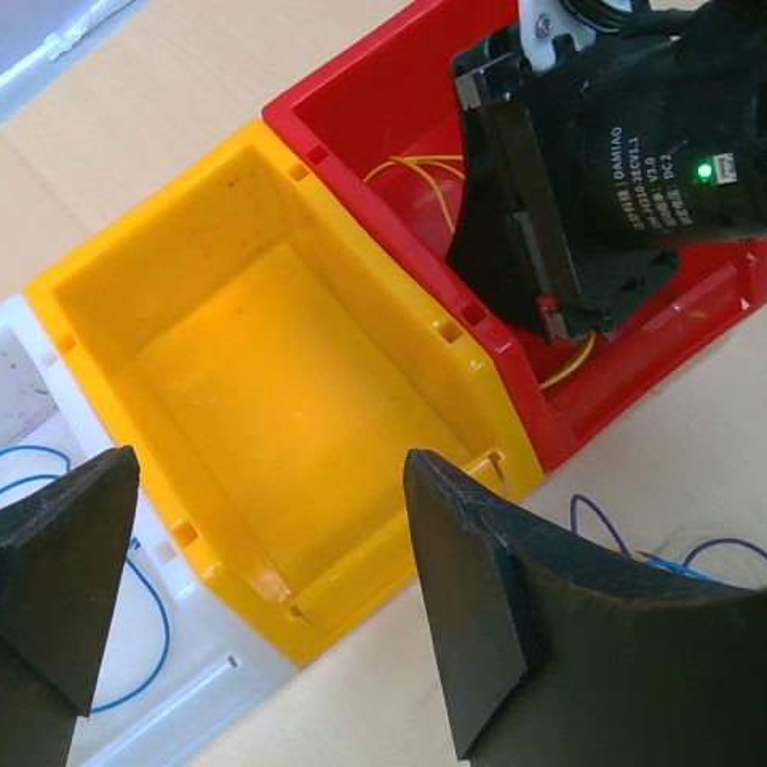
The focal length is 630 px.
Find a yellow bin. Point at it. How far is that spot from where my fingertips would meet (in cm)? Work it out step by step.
Where the fingertips would meet: pixel (269, 460), depth ≈ 14.9 cm
Yellow bin: pixel (245, 342), depth ≈ 30.8 cm
Forward = object depth − fingertip depth = 30.8 − 14.9 = 15.9 cm
Right of the fingertips ≈ -1.8 cm
Down from the fingertips ≈ -4.1 cm
Distance = √(forward² + right² + down²) = √(15.9² + (-1.8)² + (-4.1)²) = 16.5 cm
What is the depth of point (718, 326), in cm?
24.3
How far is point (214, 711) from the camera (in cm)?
24.7
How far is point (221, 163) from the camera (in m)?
0.26
